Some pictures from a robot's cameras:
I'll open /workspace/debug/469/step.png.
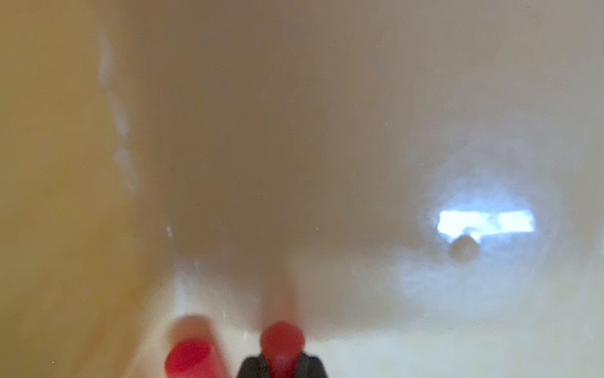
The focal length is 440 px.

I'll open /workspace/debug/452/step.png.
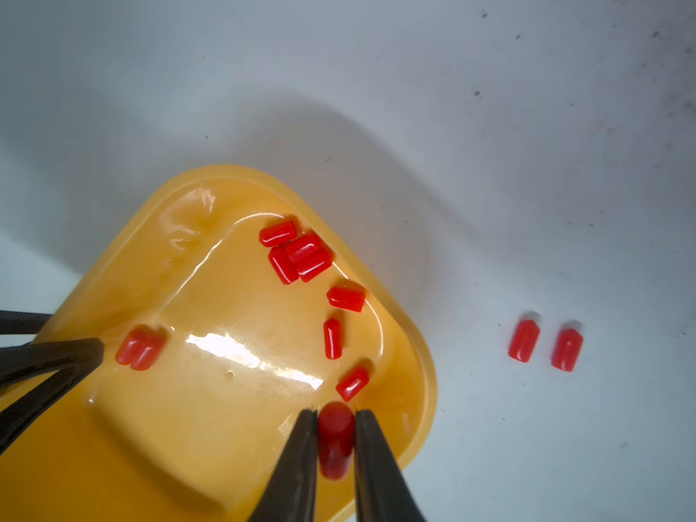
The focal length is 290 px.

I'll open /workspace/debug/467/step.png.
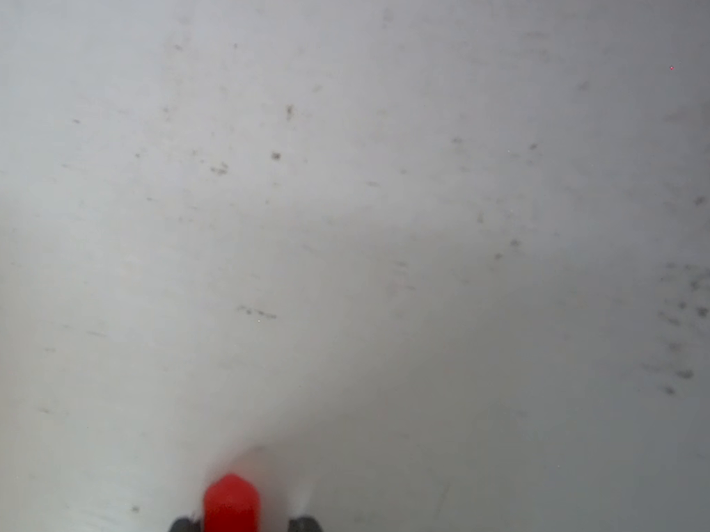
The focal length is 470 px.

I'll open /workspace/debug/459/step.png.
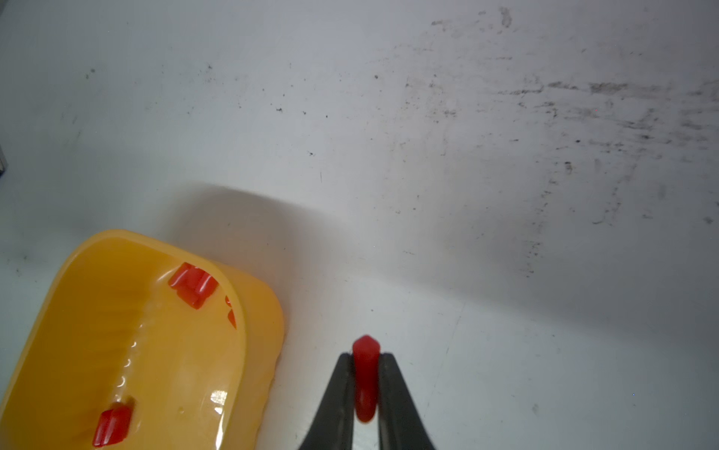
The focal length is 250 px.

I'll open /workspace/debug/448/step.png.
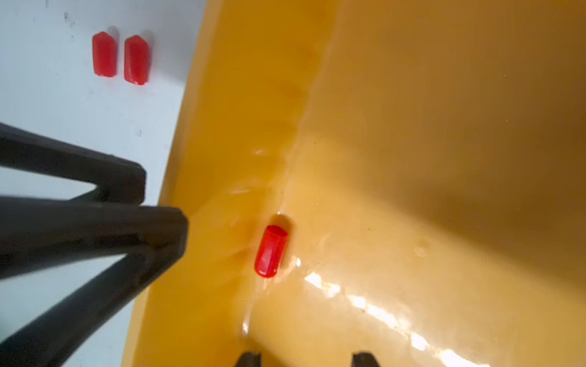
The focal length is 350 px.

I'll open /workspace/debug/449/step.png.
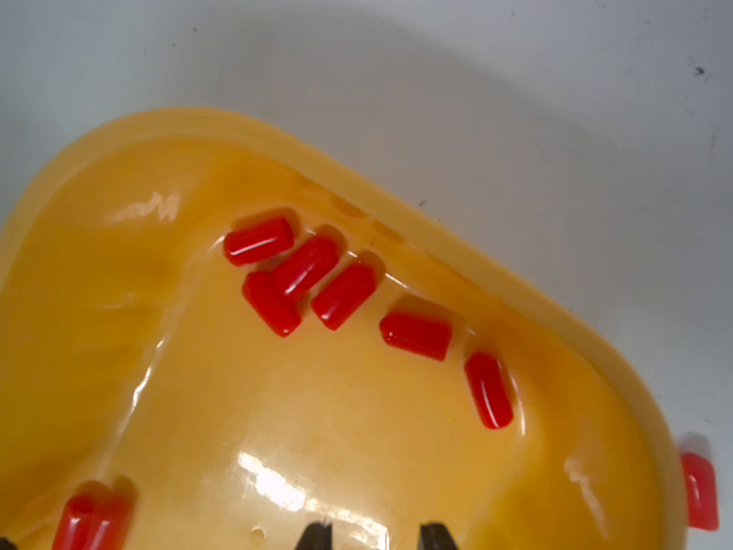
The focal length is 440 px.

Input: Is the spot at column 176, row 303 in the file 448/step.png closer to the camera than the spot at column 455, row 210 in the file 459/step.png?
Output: Yes
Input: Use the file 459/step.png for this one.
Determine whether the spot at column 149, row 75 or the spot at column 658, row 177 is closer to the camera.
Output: The spot at column 658, row 177
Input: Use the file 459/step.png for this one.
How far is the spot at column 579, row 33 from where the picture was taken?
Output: 19.6 centimeters
